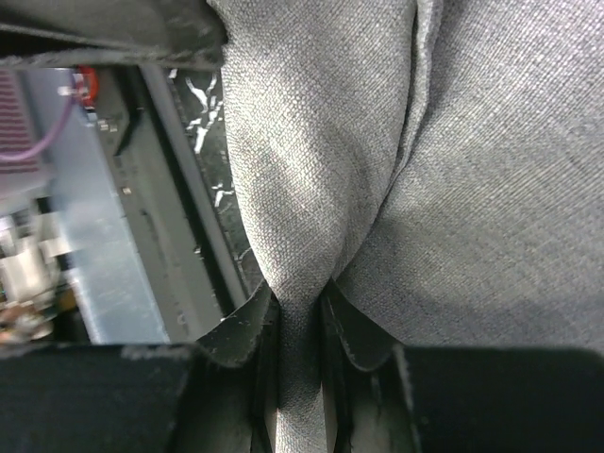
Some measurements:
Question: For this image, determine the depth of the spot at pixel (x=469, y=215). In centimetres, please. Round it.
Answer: 11 centimetres

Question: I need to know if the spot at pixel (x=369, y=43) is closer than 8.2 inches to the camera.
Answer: yes

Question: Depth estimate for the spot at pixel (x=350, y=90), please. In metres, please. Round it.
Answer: 0.10 metres

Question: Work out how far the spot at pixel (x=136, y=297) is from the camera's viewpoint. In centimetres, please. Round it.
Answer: 38 centimetres

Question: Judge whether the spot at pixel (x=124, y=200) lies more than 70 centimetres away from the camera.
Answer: no

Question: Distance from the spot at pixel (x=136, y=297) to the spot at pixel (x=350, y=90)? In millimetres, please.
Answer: 355 millimetres

